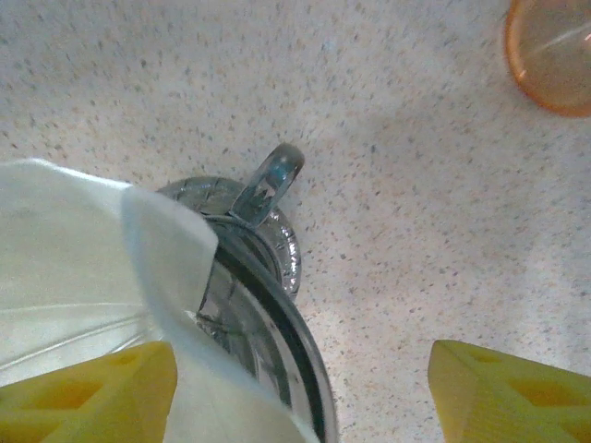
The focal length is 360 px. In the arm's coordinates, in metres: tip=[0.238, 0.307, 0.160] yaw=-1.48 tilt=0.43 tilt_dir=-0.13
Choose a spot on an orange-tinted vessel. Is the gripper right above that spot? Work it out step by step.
Orange-tinted vessel: pixel (554, 55)
Where the gripper would land: (278, 269)
Offset right in the picture ≈ 0.190 m
Offset up in the picture ≈ 0.144 m
Picture right, in the arm's axes = (cos(yaw), sin(yaw)) = (cos(-1.48), sin(-1.48)) = (0.091, -0.996)
Picture up, in the arm's axes = (-sin(yaw), cos(yaw)) = (0.996, 0.091)
Move = offset right × picture right + offset up × picture up = 0.190 × (0.091, -0.996) + 0.144 × (0.996, 0.091) = (0.161, -0.176) m
Goal = tip + move = (0.238, 0.307) + (0.161, -0.176) = (0.399, 0.131) m
Length of the move = √(0.161² + (-0.176)²) = 0.239 m
Lined up (within 0.02 m)? 0.239 ≥ 0.02, so no
